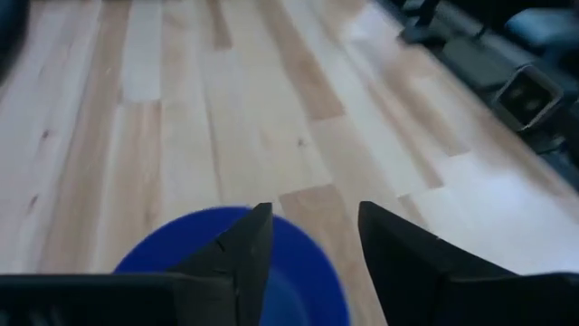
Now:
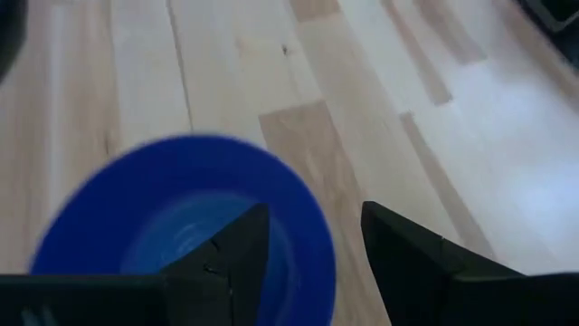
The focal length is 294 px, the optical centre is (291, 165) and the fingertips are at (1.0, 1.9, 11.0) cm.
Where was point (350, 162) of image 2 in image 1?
[358, 236]
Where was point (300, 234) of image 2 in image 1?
[316, 296]
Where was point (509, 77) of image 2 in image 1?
[491, 167]
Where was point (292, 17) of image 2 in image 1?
[307, 117]
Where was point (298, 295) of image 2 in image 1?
out of view
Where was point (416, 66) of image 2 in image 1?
[411, 157]
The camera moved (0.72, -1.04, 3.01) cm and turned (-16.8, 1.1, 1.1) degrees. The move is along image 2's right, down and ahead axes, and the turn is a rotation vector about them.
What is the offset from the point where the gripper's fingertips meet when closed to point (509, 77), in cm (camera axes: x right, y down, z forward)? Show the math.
Same point in image 1: (491, 167)
Lens distortion: small
Corrected for the turn = (491, 167) rotated by (16.8, -1.1, -1.1) degrees = (491, 75)
Shift in x = 491 - 509 = -18 px
Pixels from centre = 491 - 291 = 200 px
Depth = (focal length * move right - pixels from centre * move ahead) / shift = (294 * 0.72 - 200 * 3.01) / (-18) = (211.68 - 602) / (-18) = -390.32 / (-18) = 21.7 cm
Right of the camera ≈ 16.4 cm
Down from the camera ≈ -6.6 cm
Offset = (right, down, depth) - fingertips = (16.4, -6.6, 21.7) - (1.0, 1.9, 11.0) = (15.4, -8.5, 10.7) cm
Would closing now pinch that exact spot? no
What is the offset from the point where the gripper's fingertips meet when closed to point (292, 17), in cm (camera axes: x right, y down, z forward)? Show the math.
Same point in image 1: (307, 117)
Lens distortion: small
Corrected for the turn = (307, 117) rotated by (16.8, -1.1, -1.1) degrees = (301, 21)
Shift in x = 301 - 292 = 9 px, too small to triangulate
Depth ≈ 23.0 cm
Right of the camera = (x - centre x) * depth / focal length = (292 - 291) * 23.0 / 294 = 0.1 cm
Down from the camera = (y - centre y) * depth / focal length = (17 - 165) * 23.0 / 294 = -11.6 cm
Offset = (right, down, depth) - fingertips = (0.1, -11.6, 23.0) - (1.0, 1.9, 11.0) = (-0.9, -13.5, 12.0) cm
Would closing now pinch that exact spot? no
